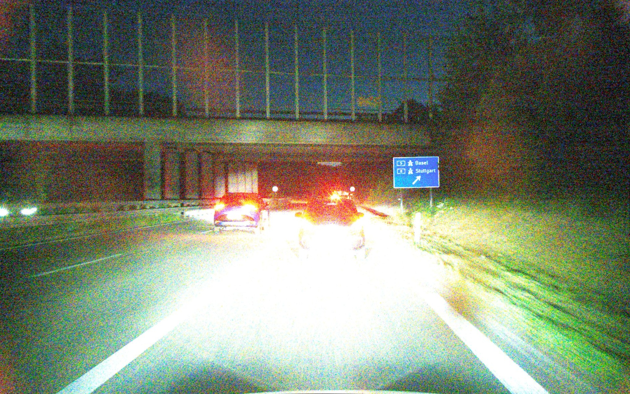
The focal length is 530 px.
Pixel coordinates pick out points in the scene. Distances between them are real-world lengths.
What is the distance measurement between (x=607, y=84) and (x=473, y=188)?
1045cm

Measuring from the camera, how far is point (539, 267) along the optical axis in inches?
479

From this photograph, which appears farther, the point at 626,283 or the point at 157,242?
the point at 157,242

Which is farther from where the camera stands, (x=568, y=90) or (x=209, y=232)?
(x=209, y=232)

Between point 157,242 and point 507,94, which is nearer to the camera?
point 157,242

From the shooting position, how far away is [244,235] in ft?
65.7

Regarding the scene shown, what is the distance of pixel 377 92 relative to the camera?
37.5 meters

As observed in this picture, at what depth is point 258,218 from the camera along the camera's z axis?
20.4 meters

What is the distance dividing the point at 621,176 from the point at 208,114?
82.4ft

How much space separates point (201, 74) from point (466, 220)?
19.6 m

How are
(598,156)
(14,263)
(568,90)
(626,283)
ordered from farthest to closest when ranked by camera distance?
(568,90) → (598,156) → (14,263) → (626,283)

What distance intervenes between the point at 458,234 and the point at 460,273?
473 inches

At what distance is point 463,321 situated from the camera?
21.3ft

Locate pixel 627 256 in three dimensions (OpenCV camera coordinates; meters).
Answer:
(6.40, 1.25, 11.05)

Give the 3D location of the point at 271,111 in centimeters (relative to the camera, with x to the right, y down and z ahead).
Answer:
(-340, -549, 3718)

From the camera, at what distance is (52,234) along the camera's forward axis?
18081mm

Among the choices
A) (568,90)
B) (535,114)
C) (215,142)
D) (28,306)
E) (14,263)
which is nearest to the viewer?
(28,306)

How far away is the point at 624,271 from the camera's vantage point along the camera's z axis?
10.0m

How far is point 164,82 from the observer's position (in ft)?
110

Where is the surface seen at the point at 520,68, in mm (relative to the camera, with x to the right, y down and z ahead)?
(8572, -5103, 22666)

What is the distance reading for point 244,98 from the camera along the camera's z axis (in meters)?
34.9

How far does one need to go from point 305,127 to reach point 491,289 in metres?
28.7

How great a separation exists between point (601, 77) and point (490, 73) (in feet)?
21.2
